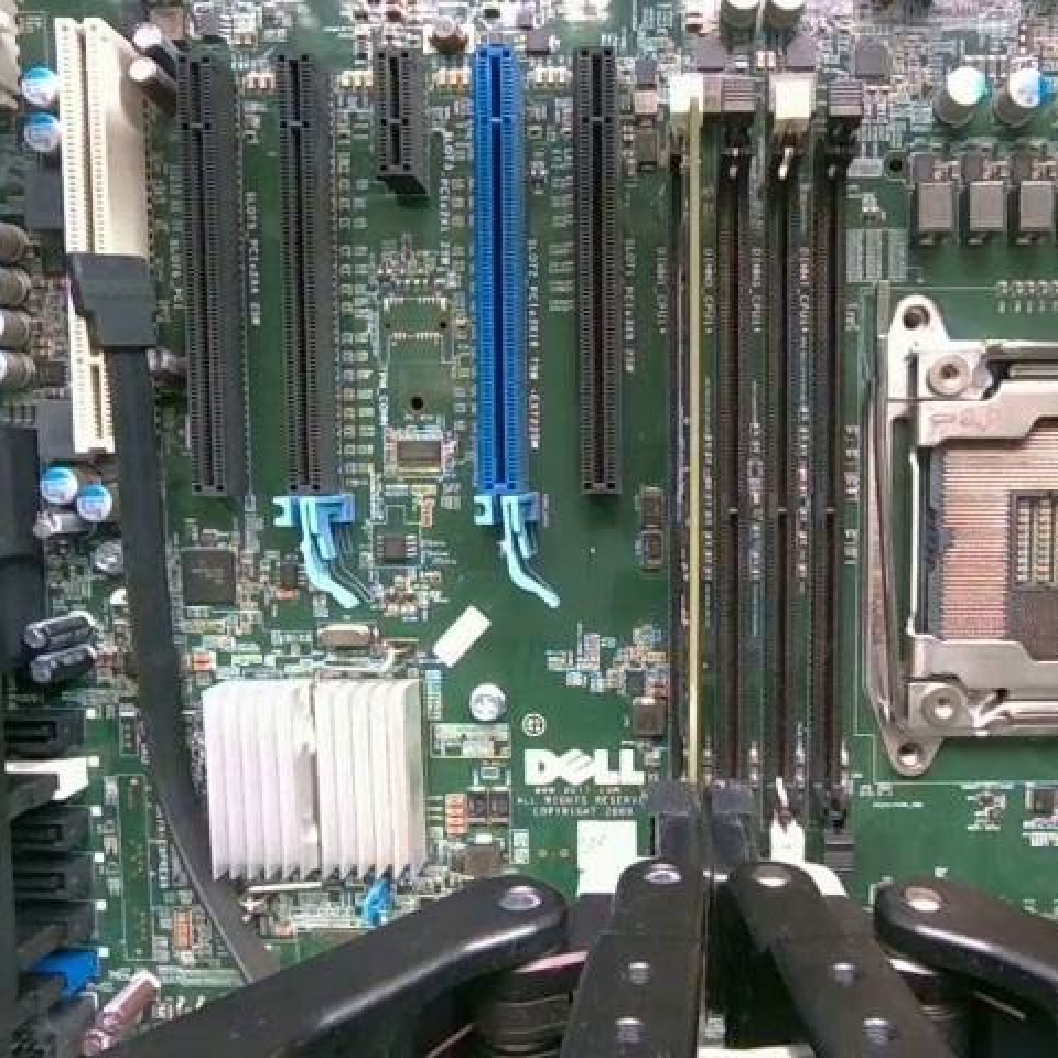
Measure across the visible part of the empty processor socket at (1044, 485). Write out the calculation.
Real size ~ 8.4 cm
Edge pixels: (1043, 341), (1046, 734)
Size in the image = sqrt((1046 - 1043)**2 + (734 - 341)**2) = 393 px
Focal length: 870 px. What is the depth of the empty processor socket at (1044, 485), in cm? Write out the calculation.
Depth = focal length * real size / size in the image = 870 * 8.4 / 393 = 18.6 cm
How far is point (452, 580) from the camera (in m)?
0.192
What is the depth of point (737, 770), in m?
0.190
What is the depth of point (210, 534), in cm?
19.2
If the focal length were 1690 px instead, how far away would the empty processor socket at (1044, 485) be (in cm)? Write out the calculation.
Depth = focal length * real size / size in the image = 1690 * 8.4 / 393 = 36.1 cm
